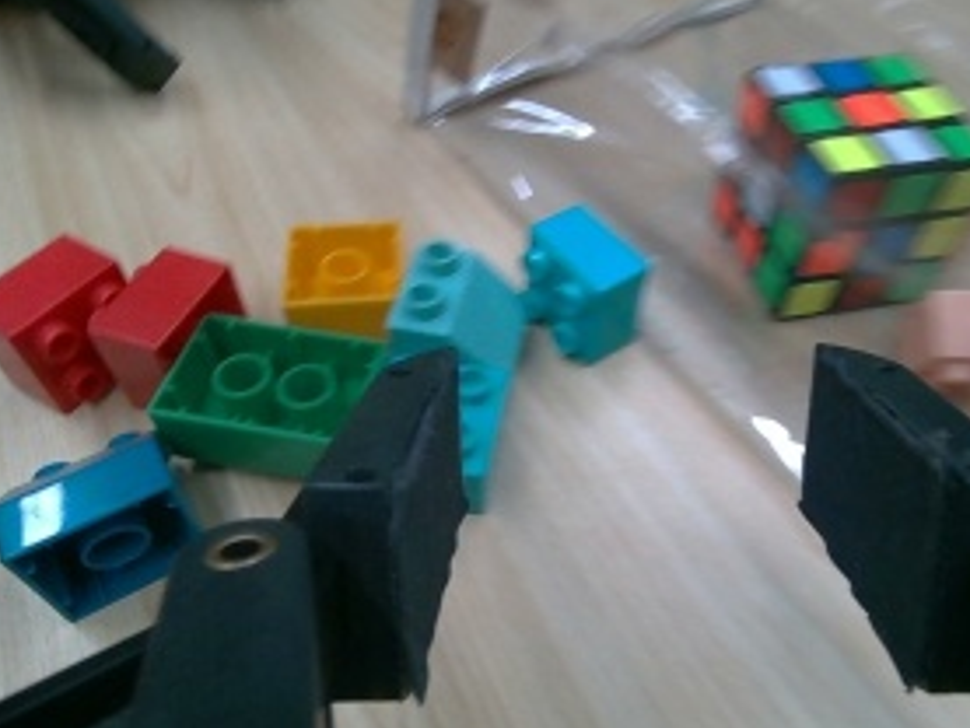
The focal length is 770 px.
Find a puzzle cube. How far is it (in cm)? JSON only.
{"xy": [870, 145], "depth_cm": 20.8}
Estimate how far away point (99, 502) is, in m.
0.15
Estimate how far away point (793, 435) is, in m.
0.21
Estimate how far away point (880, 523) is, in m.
0.08
